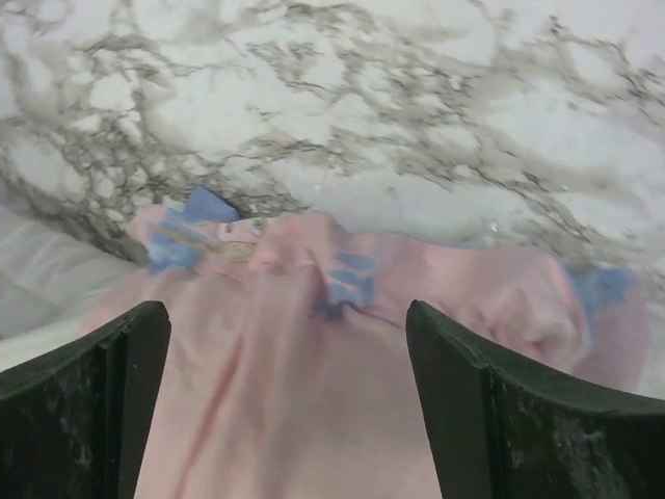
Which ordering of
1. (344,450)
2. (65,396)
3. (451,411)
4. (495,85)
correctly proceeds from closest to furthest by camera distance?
(65,396), (451,411), (344,450), (495,85)

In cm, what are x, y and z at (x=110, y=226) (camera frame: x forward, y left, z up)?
(46.0, 23.5, 2.5)

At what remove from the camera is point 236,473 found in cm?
18.6

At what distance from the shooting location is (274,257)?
0.801ft

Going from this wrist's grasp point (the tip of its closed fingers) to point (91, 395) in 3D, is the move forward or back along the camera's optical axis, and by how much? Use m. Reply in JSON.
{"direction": "back", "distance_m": 0.057}

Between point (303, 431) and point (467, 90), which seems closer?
point (303, 431)

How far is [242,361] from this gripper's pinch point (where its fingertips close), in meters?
0.065

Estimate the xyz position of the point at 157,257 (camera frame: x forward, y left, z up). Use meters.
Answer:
(0.274, 0.109, -0.005)

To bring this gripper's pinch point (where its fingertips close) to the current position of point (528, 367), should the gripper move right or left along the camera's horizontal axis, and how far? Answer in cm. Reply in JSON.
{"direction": "right", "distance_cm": 5.4}

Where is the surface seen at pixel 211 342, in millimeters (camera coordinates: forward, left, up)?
(209, 57, -44)

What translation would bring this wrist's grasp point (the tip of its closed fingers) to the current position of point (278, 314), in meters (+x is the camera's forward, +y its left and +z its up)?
(0.063, 0.010, -0.011)

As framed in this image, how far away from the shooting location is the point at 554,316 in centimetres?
19.1

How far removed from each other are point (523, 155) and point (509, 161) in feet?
0.035

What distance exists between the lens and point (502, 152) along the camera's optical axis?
0.370 meters

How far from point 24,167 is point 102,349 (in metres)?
0.504

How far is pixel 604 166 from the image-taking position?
0.353 meters

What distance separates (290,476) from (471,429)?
0.119 m

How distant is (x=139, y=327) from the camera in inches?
4.62

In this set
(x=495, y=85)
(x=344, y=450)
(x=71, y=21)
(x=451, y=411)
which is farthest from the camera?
(x=71, y=21)

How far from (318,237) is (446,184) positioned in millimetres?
182

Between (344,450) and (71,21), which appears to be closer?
(344,450)

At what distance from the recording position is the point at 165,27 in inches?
17.20

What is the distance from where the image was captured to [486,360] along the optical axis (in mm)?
93

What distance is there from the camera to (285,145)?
1.352ft

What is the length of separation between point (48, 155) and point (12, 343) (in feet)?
1.101

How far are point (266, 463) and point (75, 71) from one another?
1.533 feet

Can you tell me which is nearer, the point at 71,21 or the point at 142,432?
the point at 142,432
